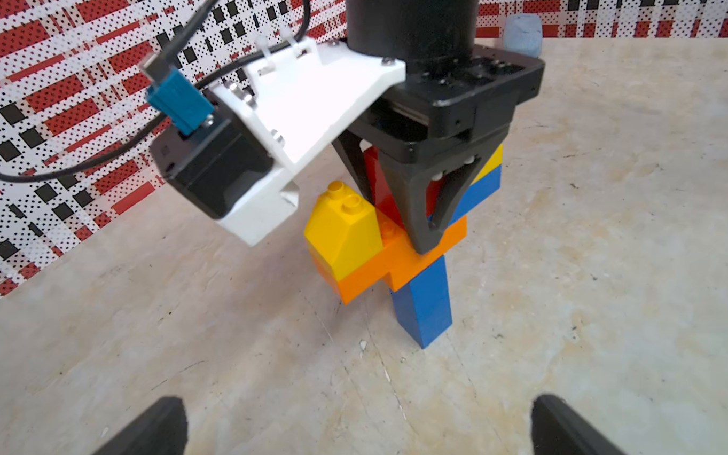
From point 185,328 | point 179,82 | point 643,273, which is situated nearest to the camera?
point 179,82

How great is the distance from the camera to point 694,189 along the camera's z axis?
0.333 m

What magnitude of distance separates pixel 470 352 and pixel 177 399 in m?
0.225

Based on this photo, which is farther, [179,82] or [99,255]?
[99,255]

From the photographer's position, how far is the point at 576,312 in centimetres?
27.8

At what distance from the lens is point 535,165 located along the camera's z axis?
1.318 feet

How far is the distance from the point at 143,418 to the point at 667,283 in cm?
33.8

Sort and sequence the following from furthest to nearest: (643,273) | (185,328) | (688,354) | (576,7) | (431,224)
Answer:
(576,7) → (185,328) → (643,273) → (688,354) → (431,224)

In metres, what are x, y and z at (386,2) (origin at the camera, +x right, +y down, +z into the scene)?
(0.009, -0.080, 0.133)

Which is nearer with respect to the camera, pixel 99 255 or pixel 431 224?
pixel 431 224

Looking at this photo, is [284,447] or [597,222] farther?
[597,222]

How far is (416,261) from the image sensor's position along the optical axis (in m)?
0.218

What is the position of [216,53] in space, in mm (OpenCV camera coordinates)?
(-269, -297, 632)

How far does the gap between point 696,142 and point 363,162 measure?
38.5cm

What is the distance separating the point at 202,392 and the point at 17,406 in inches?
7.59

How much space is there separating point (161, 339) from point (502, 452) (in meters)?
0.307

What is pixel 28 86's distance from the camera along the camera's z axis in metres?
0.449

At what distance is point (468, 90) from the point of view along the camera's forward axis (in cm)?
12.8

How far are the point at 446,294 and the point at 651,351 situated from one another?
0.136 meters

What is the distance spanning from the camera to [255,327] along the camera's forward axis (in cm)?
33.5

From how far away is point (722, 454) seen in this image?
0.673ft

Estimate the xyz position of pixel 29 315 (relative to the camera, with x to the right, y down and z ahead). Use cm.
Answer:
(-39.9, 9.7, 42.2)

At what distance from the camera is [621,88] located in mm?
472
